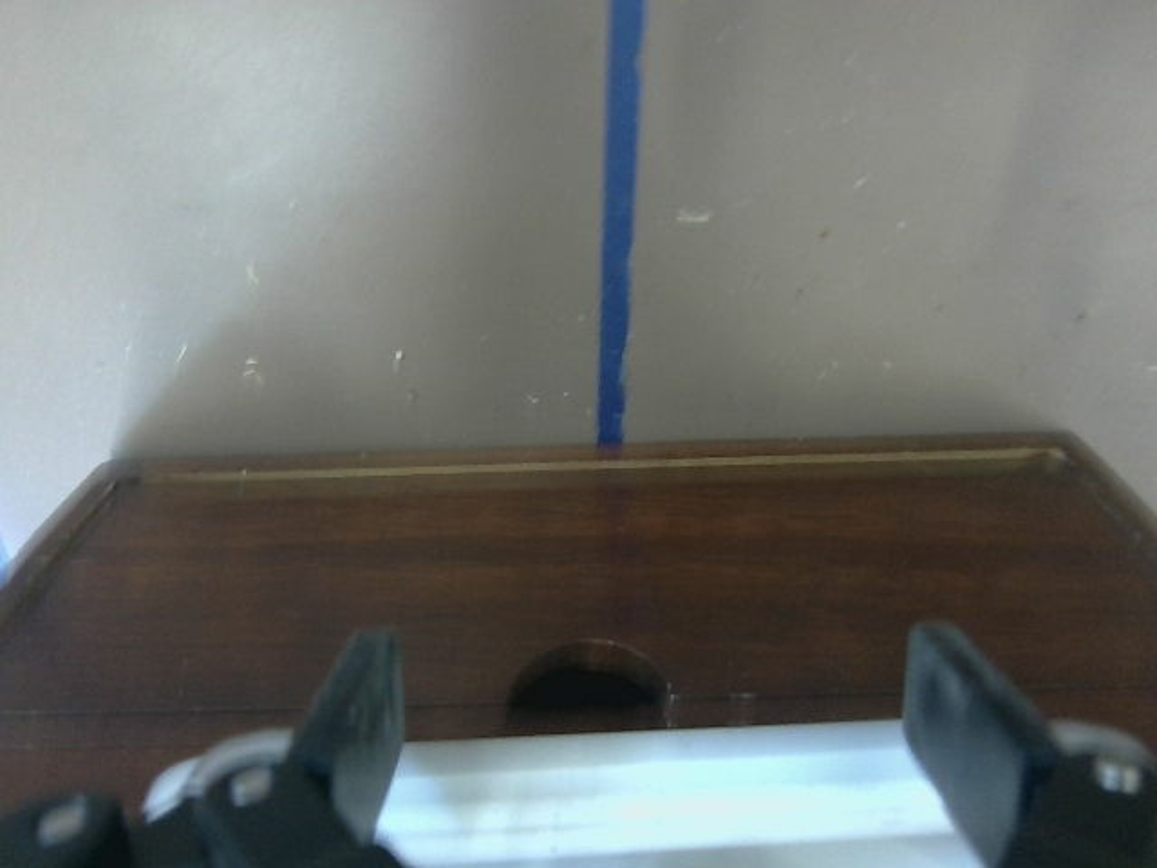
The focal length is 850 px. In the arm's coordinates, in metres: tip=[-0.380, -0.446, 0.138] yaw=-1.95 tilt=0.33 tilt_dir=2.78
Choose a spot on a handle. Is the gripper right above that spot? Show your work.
Handle: at (633, 796)
Going straight down, the gripper lands at: (632, 329)
Gap right in the image ≈ -0.003 m
Gap up in the image ≈ -0.069 m
Image right, in the arm's axes = (cos(yaw), sin(yaw)) = (cos(-1.95), sin(-1.95)) = (-0.370, -0.929)
Image up, in the arm's axes = (-sin(yaw), cos(yaw)) = (0.929, -0.370)
Move = gap right × image right + gap up × image up = -0.003 × (-0.370, -0.929) + (-0.069) × (0.929, -0.370) = (-0.063, 0.028) m
Target = tip + move = (-0.380, -0.446) + (-0.063, 0.028) = (-0.443, -0.418) m
Length of the move = √((-0.063)² + 0.028²) = 0.069 m
Lined up (within 0.02 m)? 0.069 ≥ 0.02, so no
